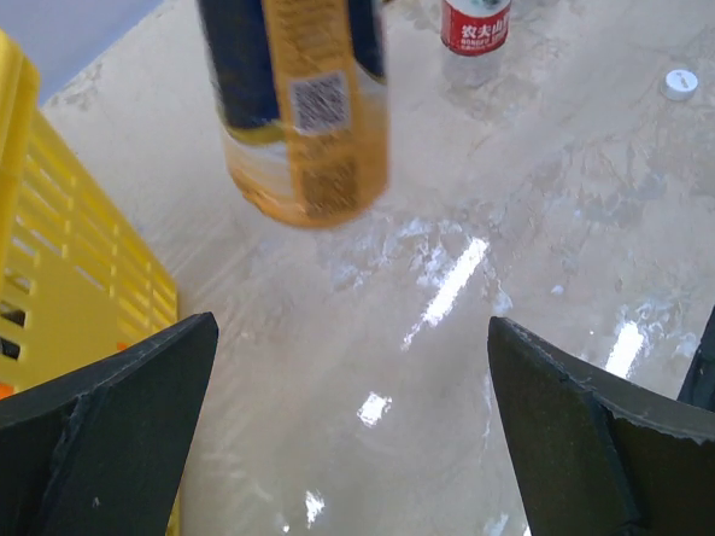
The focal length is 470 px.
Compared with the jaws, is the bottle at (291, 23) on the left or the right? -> Left.
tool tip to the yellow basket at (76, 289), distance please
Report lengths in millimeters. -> 185 mm.
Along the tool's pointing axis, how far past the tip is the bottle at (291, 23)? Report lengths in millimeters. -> 58 mm.
